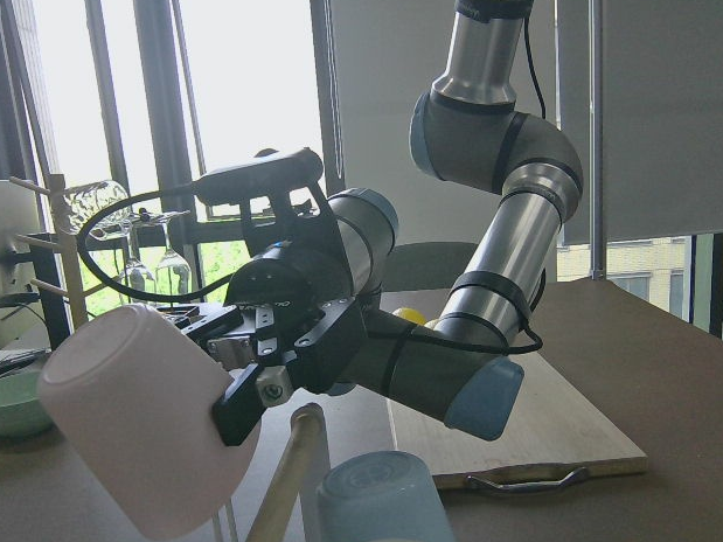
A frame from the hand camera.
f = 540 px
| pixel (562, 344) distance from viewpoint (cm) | 88.5 |
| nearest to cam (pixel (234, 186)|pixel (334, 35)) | pixel (234, 186) |
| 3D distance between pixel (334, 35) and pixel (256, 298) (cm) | 208.5 |
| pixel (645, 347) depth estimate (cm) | 84.4 |
